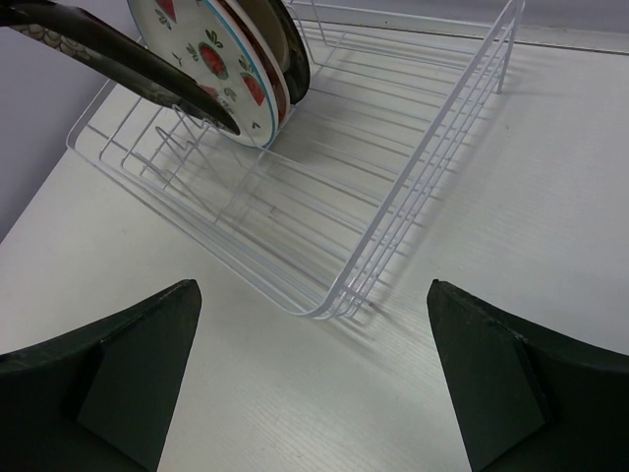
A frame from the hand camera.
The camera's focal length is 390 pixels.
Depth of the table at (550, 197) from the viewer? Somewhere near 30.5 cm.
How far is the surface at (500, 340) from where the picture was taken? Its depth is about 8.9 cm.
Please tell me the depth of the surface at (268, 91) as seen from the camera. Approximately 34.5 cm.
